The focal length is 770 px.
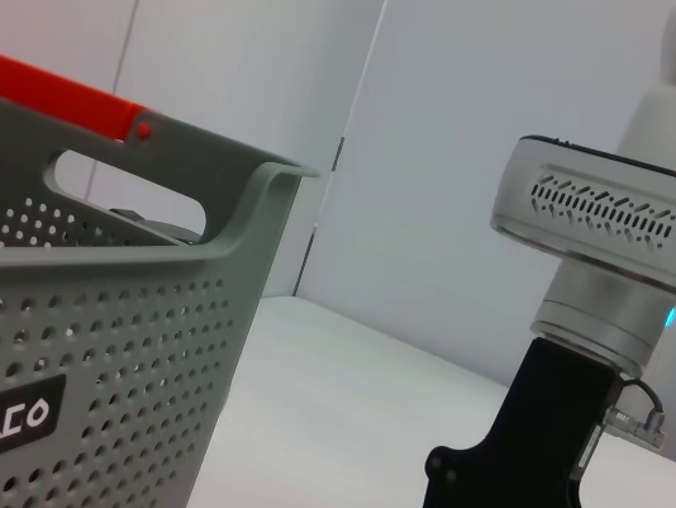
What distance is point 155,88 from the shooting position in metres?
0.629

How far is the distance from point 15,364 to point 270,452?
31.0 cm

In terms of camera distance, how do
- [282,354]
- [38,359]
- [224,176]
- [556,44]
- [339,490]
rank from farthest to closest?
[556,44]
[282,354]
[339,490]
[224,176]
[38,359]

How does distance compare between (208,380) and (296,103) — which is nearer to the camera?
(208,380)

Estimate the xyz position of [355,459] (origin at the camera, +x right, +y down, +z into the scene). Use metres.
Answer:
(0.012, 0.147, 0.551)

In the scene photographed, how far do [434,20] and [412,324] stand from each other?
1.174 ft

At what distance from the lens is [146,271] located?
0.881ft

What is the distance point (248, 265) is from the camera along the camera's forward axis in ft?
1.108

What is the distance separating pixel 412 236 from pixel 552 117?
0.682 feet

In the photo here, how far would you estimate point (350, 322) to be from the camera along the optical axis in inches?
36.61

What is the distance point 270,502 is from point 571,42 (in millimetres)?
621

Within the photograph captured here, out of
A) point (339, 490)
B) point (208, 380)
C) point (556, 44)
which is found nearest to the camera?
point (208, 380)

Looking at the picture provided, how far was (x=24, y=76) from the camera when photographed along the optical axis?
0.455 meters

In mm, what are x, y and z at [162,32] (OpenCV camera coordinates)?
(-138, -175, 616)

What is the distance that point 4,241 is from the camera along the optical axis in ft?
1.514

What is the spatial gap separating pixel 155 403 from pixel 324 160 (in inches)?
25.26

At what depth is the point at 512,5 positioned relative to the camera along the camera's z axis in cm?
87.0

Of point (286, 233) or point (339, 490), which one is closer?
point (339, 490)

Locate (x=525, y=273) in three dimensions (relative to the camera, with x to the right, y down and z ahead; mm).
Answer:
(213, 22, 874)

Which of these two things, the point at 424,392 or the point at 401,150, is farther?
the point at 401,150

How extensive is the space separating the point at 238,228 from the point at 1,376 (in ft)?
0.359

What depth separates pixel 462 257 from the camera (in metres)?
0.898

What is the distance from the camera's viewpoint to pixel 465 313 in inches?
35.43
